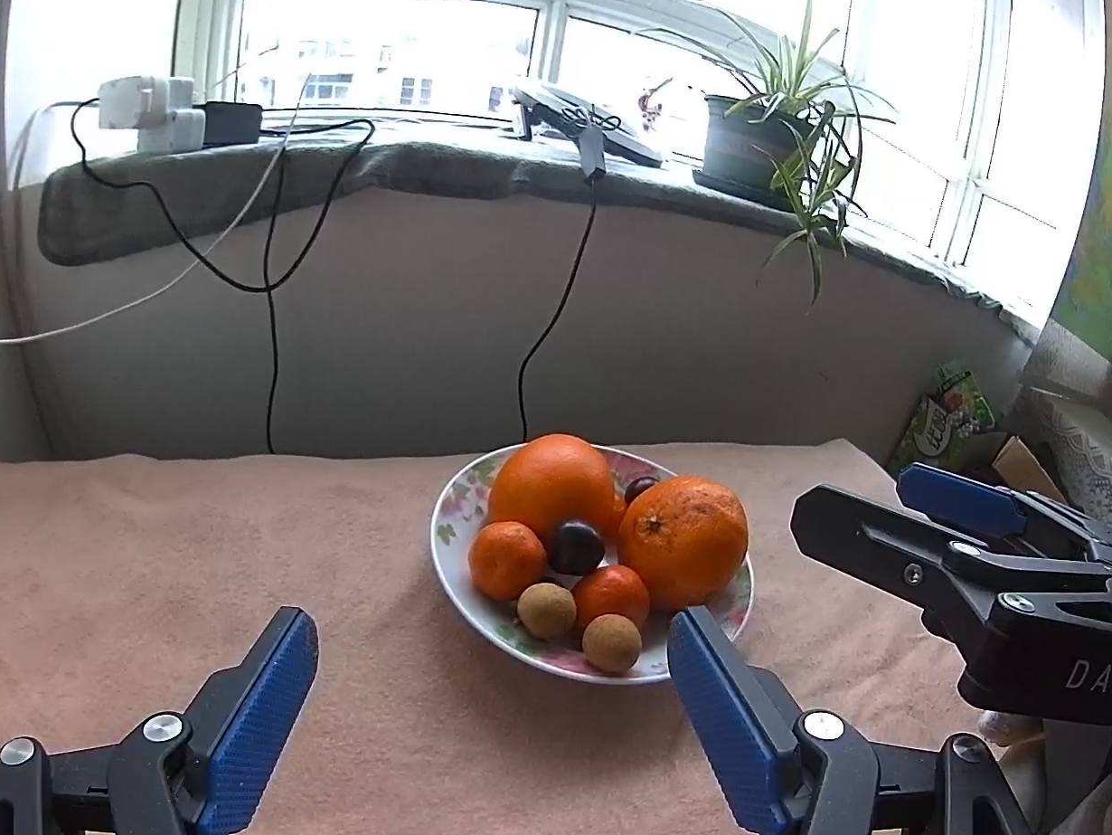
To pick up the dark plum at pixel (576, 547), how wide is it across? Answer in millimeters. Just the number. 26
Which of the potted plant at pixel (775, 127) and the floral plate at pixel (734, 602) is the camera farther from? potted plant
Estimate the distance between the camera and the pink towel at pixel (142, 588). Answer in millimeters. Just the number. 255
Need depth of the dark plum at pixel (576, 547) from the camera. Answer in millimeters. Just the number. 256
